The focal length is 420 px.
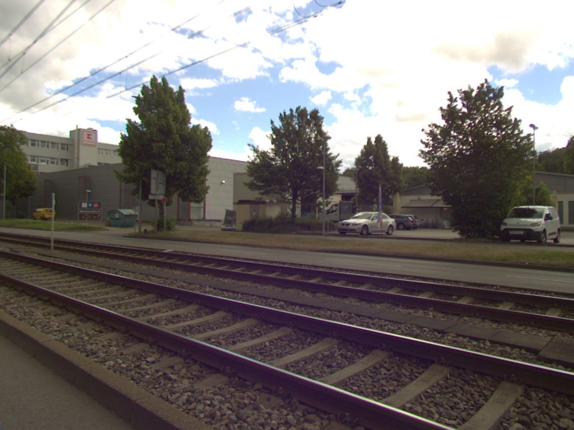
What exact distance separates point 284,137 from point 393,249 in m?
14.3

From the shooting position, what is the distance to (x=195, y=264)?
12190 mm

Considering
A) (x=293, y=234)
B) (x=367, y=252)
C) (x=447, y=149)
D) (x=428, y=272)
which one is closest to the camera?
(x=428, y=272)

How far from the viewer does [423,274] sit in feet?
34.1

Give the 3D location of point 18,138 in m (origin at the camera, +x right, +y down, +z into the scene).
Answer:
(-40.73, -11.30, 65.31)

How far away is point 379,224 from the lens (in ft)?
79.0

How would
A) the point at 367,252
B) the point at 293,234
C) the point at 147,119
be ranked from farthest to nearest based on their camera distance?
the point at 147,119
the point at 293,234
the point at 367,252

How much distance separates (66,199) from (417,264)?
270ft

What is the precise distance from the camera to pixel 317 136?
29704 millimetres

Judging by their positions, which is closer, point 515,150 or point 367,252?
point 367,252

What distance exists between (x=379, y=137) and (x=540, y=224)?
94.4 feet

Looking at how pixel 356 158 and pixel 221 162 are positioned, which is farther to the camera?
pixel 221 162

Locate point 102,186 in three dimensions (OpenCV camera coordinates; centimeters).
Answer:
(-3125, -473, 7287)

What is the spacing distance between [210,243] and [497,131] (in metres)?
16.7

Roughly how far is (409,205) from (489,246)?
98.7ft

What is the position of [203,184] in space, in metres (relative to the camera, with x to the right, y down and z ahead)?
(-6.66, -2.41, 33.93)

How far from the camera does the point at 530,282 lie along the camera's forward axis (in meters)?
9.12

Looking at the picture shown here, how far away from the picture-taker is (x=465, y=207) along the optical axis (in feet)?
69.2

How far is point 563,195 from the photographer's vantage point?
136 feet

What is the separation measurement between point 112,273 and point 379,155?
3778cm

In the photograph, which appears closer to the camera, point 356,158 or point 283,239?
point 283,239

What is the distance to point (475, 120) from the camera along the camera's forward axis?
69.4 ft

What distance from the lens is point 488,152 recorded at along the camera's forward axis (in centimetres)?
1902
